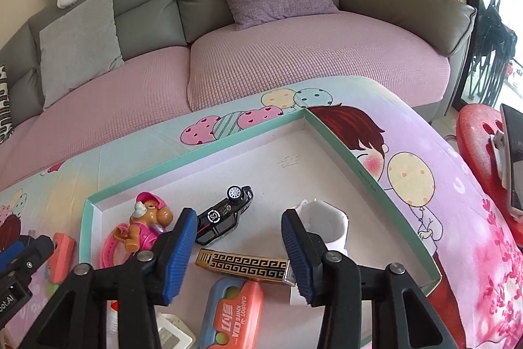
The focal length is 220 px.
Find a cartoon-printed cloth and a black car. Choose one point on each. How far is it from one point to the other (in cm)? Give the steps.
Cartoon-printed cloth: at (423, 174), depth ~ 17.5 cm
Black car: at (217, 220), depth ~ 17.7 cm
Offset across the image ~ 21.6 cm
Depth offset = 17.7 - 17.5 = 0.2 cm
Distance = sqrt(offset across the image**2 + depth offset**2) = sqrt(21.6**2 + 0.2**2) = 21.6 cm
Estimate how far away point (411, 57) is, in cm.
41.0
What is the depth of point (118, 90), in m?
0.518
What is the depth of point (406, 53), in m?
0.414
